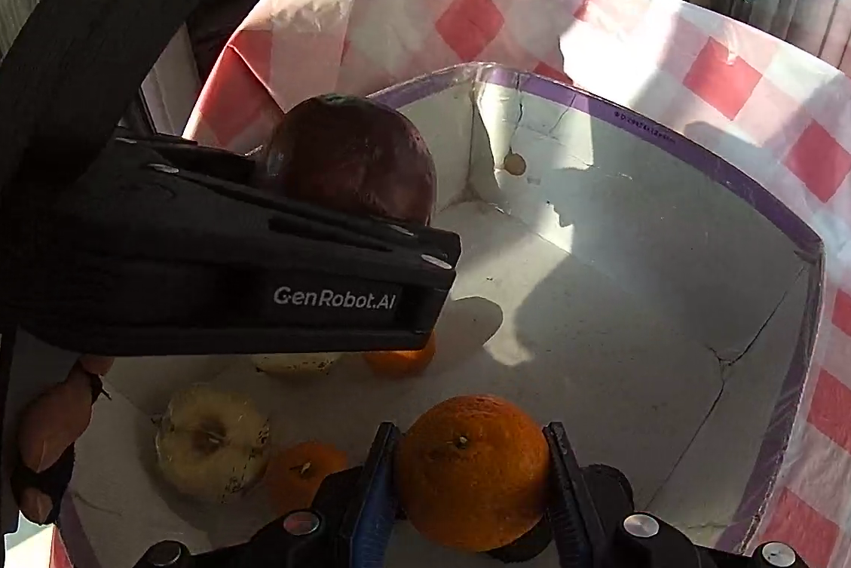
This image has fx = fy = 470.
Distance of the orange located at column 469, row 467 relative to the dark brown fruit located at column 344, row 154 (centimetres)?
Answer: 8.7
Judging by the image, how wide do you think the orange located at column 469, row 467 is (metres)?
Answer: 0.035
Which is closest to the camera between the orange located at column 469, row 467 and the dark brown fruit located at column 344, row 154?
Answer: orange
